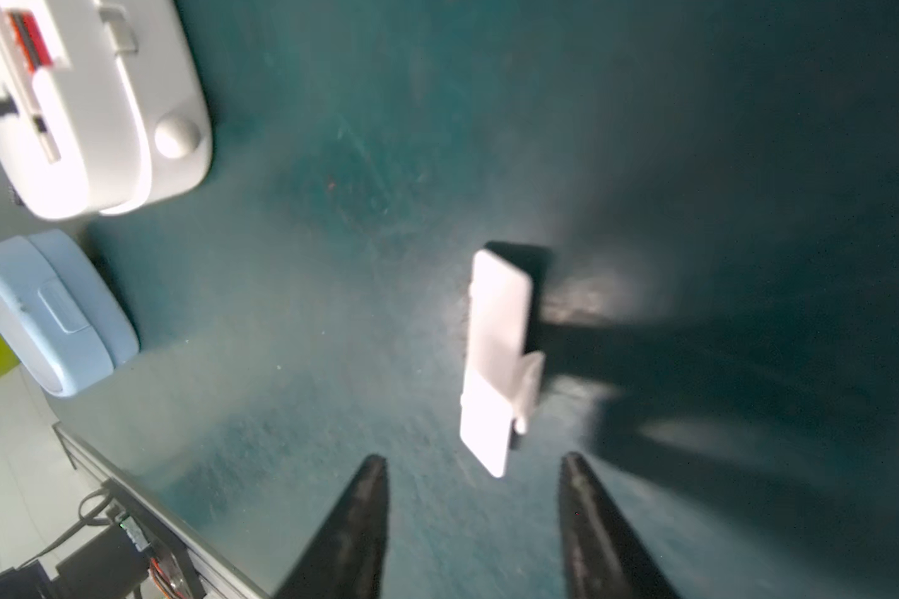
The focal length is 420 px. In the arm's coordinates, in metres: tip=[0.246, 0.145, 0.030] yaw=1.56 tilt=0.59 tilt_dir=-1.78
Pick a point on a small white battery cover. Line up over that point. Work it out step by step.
Small white battery cover: pixel (494, 354)
Where the gripper would land: (504, 427)
Error right in the picture ≈ -0.003 m
Error up in the picture ≈ 0.019 m
Picture right, in the arm's axes = (cos(yaw), sin(yaw)) = (cos(1.56), sin(1.56)) = (0.011, 1.000)
Picture up, in the arm's axes = (-sin(yaw), cos(yaw)) = (-1.000, 0.011)
Move = error right * picture right + error up * picture up = -0.003 * (0.011, 1.000) + 0.019 * (-1.000, 0.011) = (-0.019, -0.003) m
Target = tip + move = (0.246, 0.145) + (-0.019, -0.003) = (0.227, 0.142) m
Distance to move = sqrt((-0.019)^2 + (-0.003)^2) = 0.019 m
Lined up before the move (within 0.02 m)? 0.019 < 0.02, so yes
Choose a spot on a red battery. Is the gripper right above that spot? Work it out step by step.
Red battery: pixel (29, 38)
Where the gripper would land: (504, 427)
Error right in the picture ≈ -0.134 m
Error up in the picture ≈ 0.089 m
Picture right, in the arm's axes = (cos(yaw), sin(yaw)) = (cos(1.56), sin(1.56)) = (0.011, 1.000)
Picture up, in the arm's axes = (-sin(yaw), cos(yaw)) = (-1.000, 0.011)
Move = error right * picture right + error up * picture up = -0.134 * (0.011, 1.000) + 0.089 * (-1.000, 0.011) = (-0.090, -0.133) m
Target = tip + move = (0.246, 0.145) + (-0.090, -0.133) = (0.156, 0.012) m
Distance to move = sqrt((-0.090)^2 + (-0.133)^2) = 0.161 m
Lined up (within 0.02 m)? 0.161 >= 0.02, so no
